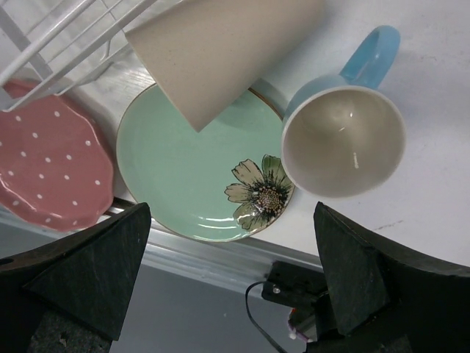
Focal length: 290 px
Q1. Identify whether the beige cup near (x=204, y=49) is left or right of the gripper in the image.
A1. Left.

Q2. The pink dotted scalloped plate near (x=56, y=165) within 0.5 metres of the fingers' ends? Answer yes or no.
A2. Yes.

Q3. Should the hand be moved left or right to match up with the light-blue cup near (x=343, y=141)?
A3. Right.

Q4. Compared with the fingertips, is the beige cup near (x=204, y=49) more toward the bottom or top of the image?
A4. Top.

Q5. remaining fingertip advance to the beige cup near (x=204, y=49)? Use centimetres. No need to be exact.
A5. ~10 centimetres.

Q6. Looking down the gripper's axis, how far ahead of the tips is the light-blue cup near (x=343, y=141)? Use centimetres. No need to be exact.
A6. ~12 centimetres.

